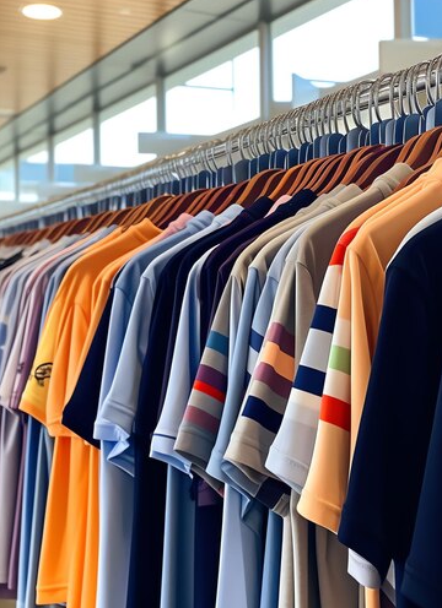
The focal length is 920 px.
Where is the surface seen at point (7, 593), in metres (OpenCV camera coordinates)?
(-0.56, 0.76, 2.44)

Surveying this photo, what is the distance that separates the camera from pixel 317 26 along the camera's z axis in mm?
4690

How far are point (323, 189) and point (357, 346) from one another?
495 mm

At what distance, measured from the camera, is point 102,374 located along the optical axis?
166 cm

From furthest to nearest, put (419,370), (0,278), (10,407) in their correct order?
(0,278), (10,407), (419,370)

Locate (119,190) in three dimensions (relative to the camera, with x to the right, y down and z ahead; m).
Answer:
(-0.33, -0.37, 2.97)

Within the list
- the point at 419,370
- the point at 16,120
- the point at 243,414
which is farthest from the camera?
the point at 16,120

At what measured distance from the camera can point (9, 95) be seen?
22.6 ft

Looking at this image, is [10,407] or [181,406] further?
[10,407]

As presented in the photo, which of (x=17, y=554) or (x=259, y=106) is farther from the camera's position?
(x=259, y=106)

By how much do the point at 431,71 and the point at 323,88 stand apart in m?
2.94

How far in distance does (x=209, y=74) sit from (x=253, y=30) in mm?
540

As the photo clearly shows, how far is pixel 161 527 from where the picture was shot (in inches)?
62.4

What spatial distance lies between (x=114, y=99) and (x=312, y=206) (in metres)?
5.61

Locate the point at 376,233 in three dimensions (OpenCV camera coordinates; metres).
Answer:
(0.19, -0.09, 1.14)

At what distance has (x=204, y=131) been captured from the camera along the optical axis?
560 cm

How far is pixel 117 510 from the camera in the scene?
1679mm

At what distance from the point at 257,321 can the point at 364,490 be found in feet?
1.18

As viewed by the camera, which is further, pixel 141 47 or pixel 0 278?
pixel 141 47

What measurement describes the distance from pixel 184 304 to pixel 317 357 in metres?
0.37

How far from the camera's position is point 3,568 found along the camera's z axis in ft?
7.78

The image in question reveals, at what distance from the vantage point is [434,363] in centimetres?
104

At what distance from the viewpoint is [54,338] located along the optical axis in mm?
1941
